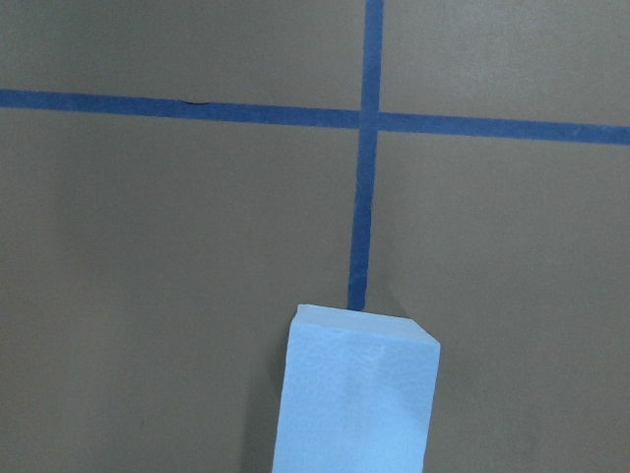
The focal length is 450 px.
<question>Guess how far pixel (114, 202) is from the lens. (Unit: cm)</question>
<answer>24.8 cm.</answer>
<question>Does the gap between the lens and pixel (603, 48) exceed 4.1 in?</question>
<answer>Yep.</answer>
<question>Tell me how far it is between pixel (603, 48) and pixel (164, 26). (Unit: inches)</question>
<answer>9.4 in.</answer>
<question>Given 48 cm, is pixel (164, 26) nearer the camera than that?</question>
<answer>Yep.</answer>
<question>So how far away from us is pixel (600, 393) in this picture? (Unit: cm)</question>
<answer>23.4 cm.</answer>
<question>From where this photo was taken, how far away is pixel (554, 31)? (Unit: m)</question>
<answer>0.244 m.</answer>
